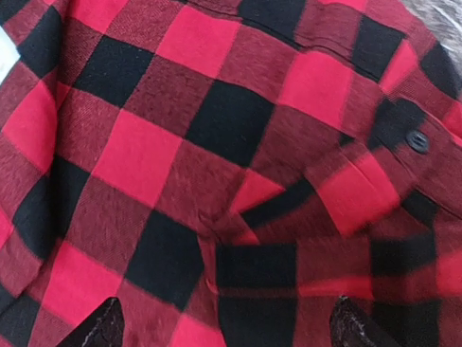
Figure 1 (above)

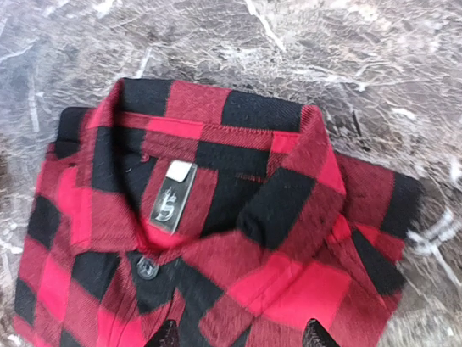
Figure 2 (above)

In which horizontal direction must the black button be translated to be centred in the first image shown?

Left

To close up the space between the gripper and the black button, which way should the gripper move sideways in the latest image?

Left

